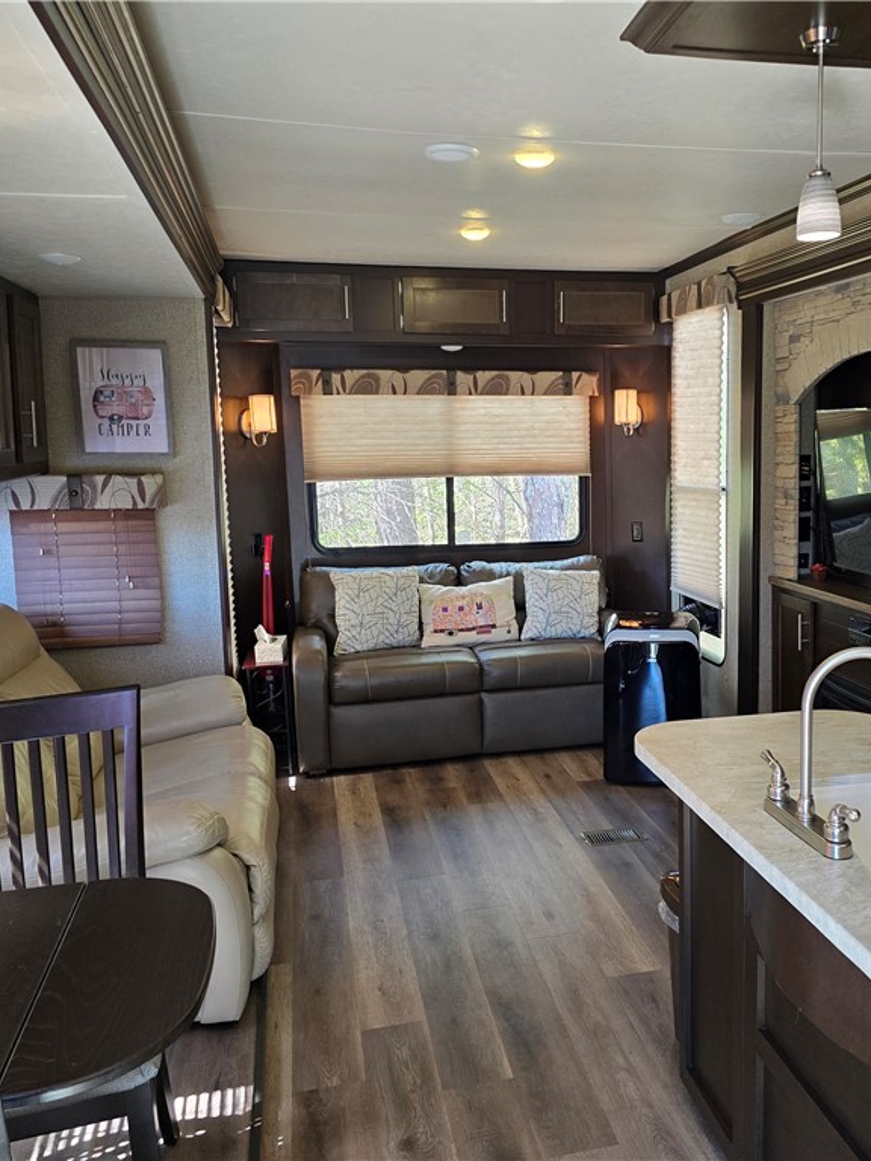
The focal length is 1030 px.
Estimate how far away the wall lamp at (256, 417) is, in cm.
525.6
